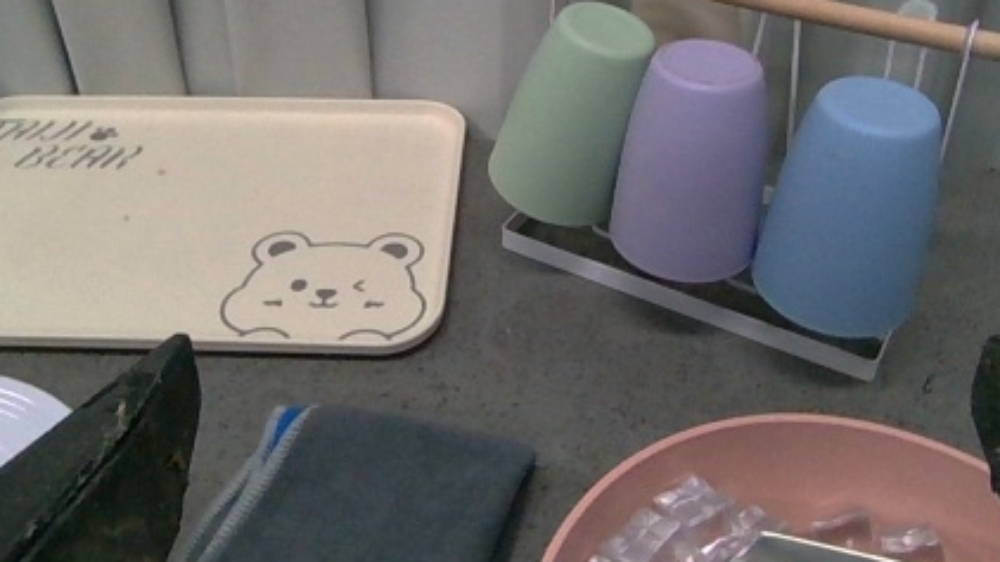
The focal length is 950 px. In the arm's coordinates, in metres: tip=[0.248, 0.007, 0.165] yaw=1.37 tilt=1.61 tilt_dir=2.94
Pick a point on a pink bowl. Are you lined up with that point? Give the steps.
Pink bowl: pixel (806, 468)
Going straight down, the gripper lands: below the picture
Error right in the picture: about 0.100 m
Error up in the picture: about 0.167 m
Picture right, in the arm's axes = (cos(yaw), sin(yaw)) = (cos(1.37), sin(1.37)) = (0.199, 0.980)
Picture up, in the arm's axes = (-sin(yaw), cos(yaw)) = (-0.980, 0.199)
Move = error right * picture right + error up * picture up = 0.100 * (0.199, 0.980) + 0.167 * (-0.980, 0.199) = (-0.144, 0.131) m
New position = tip + move = (0.248, 0.007) + (-0.144, 0.131) = (0.104, 0.138) m
Distance to move = sqrt((-0.144)^2 + 0.131^2) = 0.195 m
Lined up (within 0.02 m)? 0.195 >= 0.02, so no
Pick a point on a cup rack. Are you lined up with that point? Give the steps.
Cup rack: pixel (728, 304)
Going straight down, the gripper lands: below the picture
Error right in the picture: about 0.114 m
Error up in the picture: about 0.338 m
Picture right, in the arm's axes = (cos(yaw), sin(yaw)) = (cos(1.37), sin(1.37)) = (0.199, 0.980)
Picture up, in the arm's axes = (-sin(yaw), cos(yaw)) = (-0.980, 0.199)
Move = error right * picture right + error up * picture up = 0.114 * (0.199, 0.980) + 0.338 * (-0.980, 0.199) = (-0.309, 0.179) m
New position = tip + move = (0.248, 0.007) + (-0.309, 0.179) = (-0.061, 0.186) m
Distance to move = sqrt((-0.309)^2 + 0.179^2) = 0.357 m
Lined up (within 0.02 m)? 0.357 >= 0.02, so no
